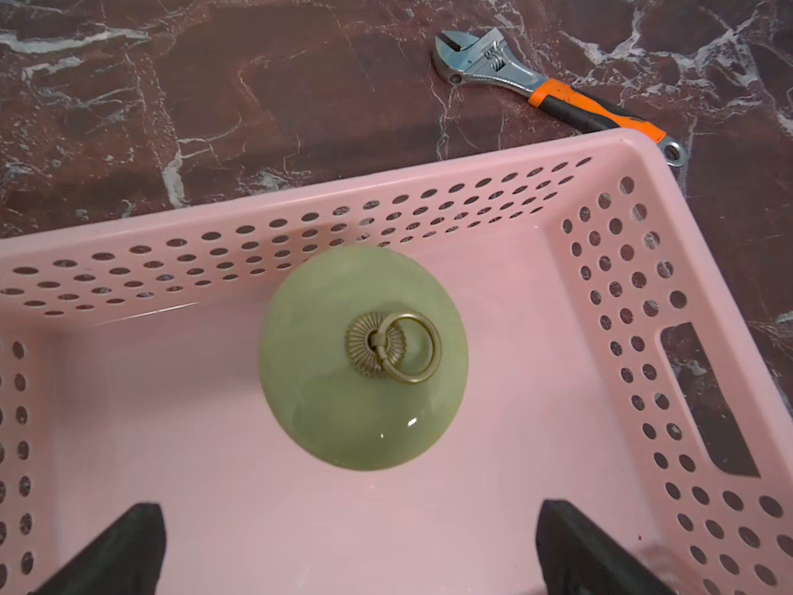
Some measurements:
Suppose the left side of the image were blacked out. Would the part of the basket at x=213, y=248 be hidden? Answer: yes
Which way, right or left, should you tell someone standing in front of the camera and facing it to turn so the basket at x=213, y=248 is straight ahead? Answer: right
